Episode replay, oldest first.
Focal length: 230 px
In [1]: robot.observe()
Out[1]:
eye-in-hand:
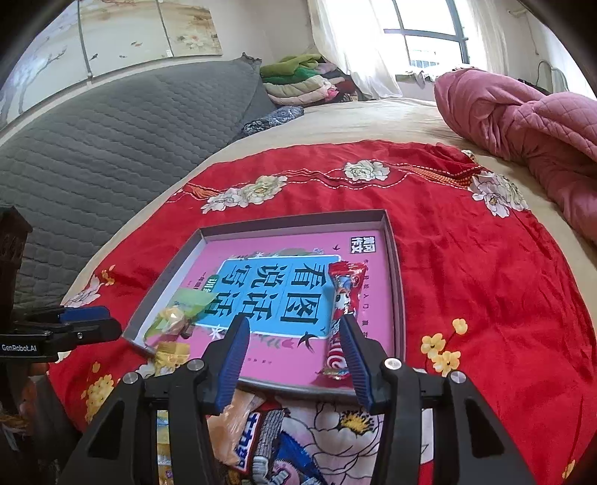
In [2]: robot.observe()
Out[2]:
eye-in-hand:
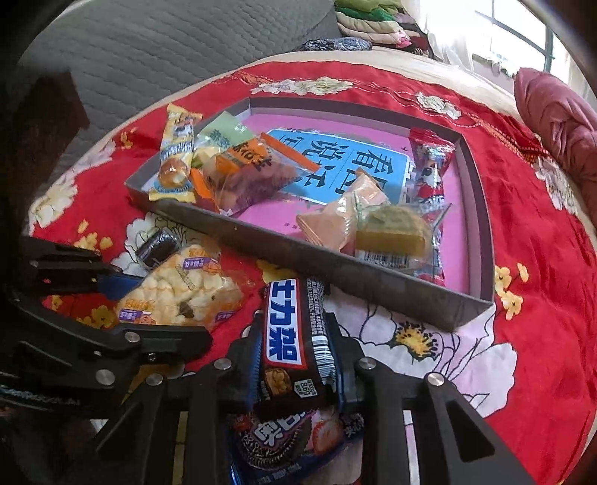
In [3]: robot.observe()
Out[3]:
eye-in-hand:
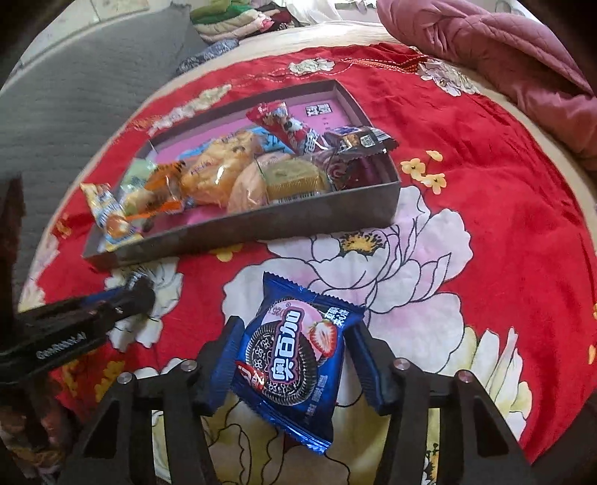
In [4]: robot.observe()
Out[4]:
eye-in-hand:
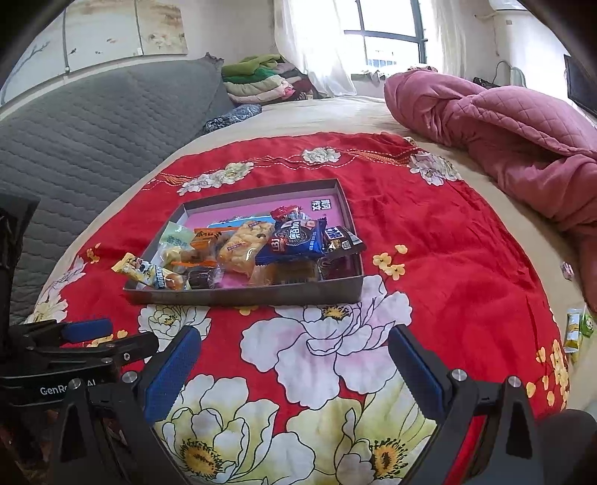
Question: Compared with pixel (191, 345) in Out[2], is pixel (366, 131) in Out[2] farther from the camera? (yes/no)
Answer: Yes.

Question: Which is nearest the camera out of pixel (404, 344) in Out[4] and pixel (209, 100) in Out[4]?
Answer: Pixel (404, 344) in Out[4].

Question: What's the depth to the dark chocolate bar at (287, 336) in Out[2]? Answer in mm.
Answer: 93 mm.

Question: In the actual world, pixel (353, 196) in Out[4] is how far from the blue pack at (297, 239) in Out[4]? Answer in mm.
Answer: 207 mm.

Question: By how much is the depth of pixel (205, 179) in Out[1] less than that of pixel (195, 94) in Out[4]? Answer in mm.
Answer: 430 mm.

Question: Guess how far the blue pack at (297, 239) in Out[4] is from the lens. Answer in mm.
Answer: 218 mm.

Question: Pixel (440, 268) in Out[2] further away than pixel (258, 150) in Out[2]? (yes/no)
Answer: No.

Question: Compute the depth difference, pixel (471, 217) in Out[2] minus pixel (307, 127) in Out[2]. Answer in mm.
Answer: -112 mm.

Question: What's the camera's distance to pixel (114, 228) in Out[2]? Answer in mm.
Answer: 175 mm.

